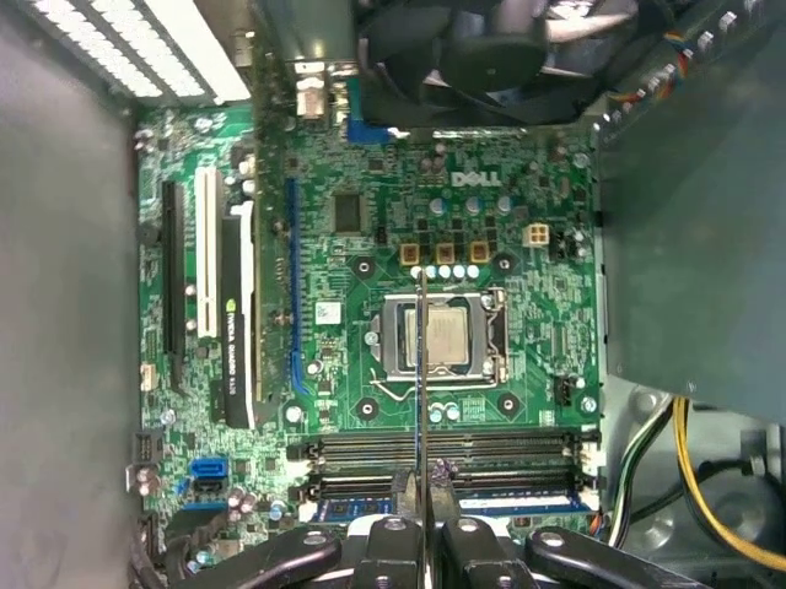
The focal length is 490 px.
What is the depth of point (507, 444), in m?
0.255
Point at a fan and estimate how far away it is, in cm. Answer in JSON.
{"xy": [443, 61], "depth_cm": 16.3}
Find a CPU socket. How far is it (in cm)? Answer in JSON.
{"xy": [468, 322], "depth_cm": 25.5}
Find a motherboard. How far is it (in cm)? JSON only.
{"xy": [296, 226], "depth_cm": 25.7}
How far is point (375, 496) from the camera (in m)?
0.251
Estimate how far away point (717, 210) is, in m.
0.178
